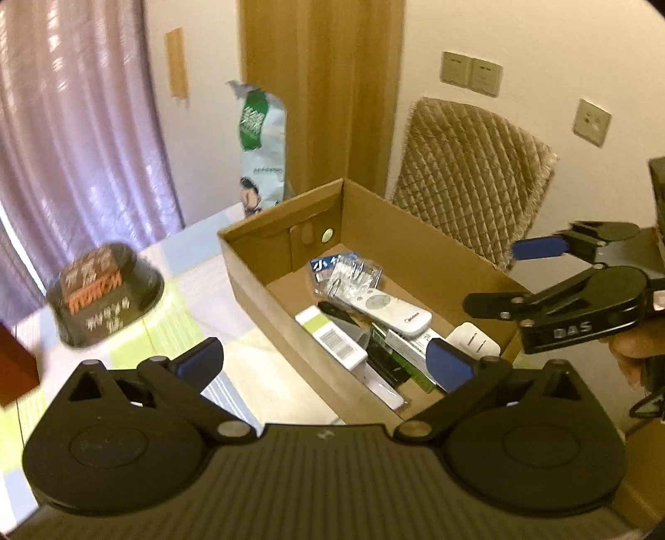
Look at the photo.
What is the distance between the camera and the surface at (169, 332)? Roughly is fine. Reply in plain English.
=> Close to 39 cm.
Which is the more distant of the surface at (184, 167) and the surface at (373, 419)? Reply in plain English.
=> Farther: the surface at (184, 167)
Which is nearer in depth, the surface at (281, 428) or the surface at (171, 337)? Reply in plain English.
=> The surface at (281, 428), it seems.
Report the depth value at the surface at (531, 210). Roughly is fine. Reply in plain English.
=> Roughly 60 cm.
